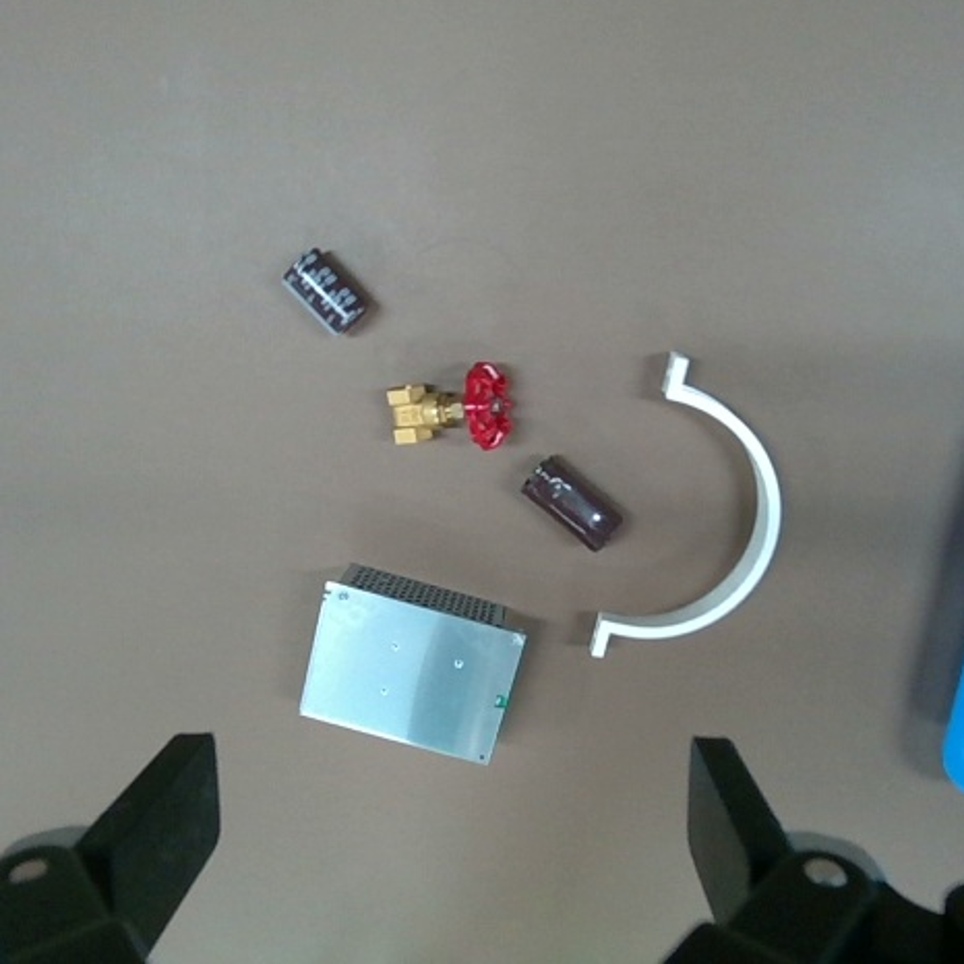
Quick sanity check: is the small grey metal box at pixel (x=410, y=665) closer than 22 cm to the end effector tips?
Answer: no
Is the gripper lined up with the dark electrolytic capacitor at pixel (x=553, y=487) to within 3 cm?
Answer: no
Approach-axis distance from fingertips to the dark electrolytic capacitor at pixel (x=553, y=487), please. [cm]
Answer: For the fingertips to be even with the dark electrolytic capacitor at pixel (x=553, y=487), the arm must advance 33.1 cm.
